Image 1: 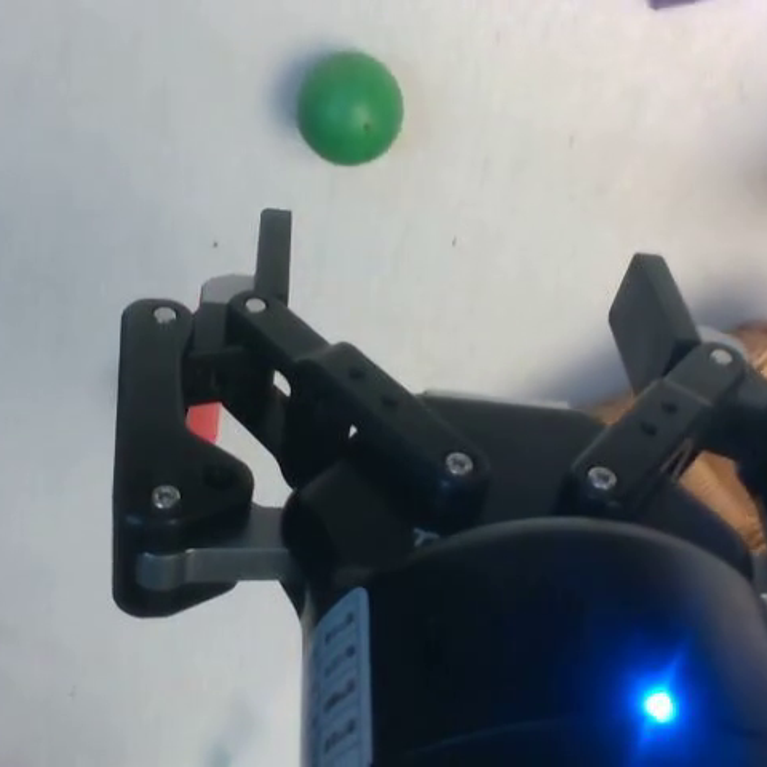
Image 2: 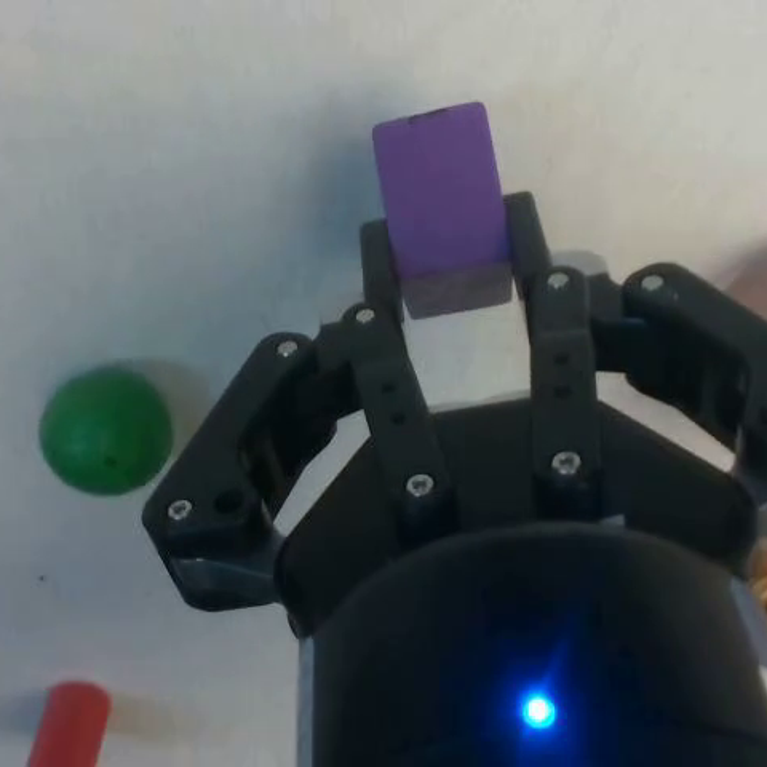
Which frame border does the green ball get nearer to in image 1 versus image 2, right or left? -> Right
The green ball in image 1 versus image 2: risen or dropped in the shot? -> Risen
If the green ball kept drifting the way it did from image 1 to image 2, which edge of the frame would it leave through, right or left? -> Left
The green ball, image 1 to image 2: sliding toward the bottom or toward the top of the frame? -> Toward the bottom
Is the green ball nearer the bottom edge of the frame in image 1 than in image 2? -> No
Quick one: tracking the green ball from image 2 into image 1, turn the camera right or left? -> Right
